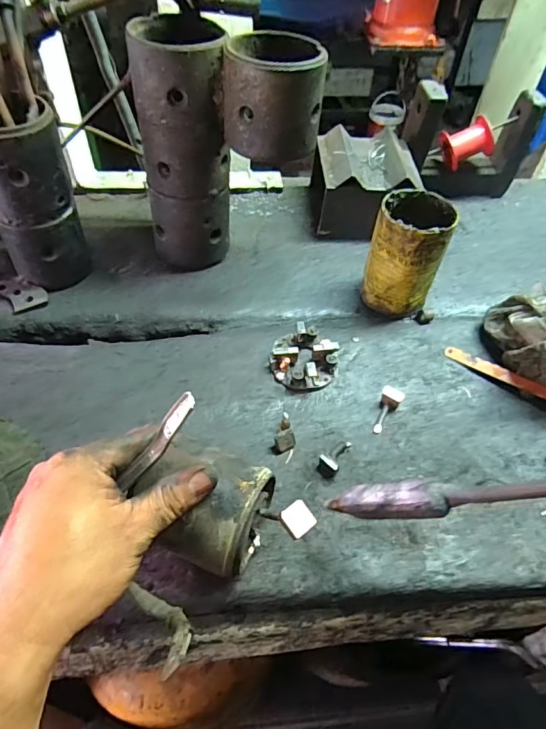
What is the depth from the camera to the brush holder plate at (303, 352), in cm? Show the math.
Opposite edges: (274, 342), (333, 379)
True size parallel to the image plane ≈ 7.1 cm
Size in pixels = √((333 - 274)² + (379 - 342)²) = 70 px
Focal length ≈ 470 px
Distance = focal length × true size / size in pixels = 470 × 7.1 / 70 = 47.7 cm
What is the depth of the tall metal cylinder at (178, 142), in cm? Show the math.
Opposite edges: (173, 14), (204, 269)
True size parallel to the image plane ≈ 27.2 cm
Size in pixels = √((204 - 173)² + (269 - 14)²) = 257 px
Distance = focal length × true size / size in pixels = 470 × 27.2 / 257 = 49.7 cm
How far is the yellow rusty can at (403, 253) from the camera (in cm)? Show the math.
Opposite edges: (427, 190), (381, 314)
True size parallel to the image plane ≈ 14.4 cm
Size in pixels = √((427 - 381)² + (314 - 190)²) = 132 px
Distance = focal length × true size / size in pixels = 470 × 14.4 / 132 = 51.3 cm
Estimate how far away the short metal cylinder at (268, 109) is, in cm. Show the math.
Opposite edges: (275, 30), (275, 169)
True size parallel to the image plane ≈ 12.7 cm
Size in pixels = 169 - 30 = 139 px
Distance = focal length × true size / size in pixels = 470 × 12.7 / 139 = 42.9 cm
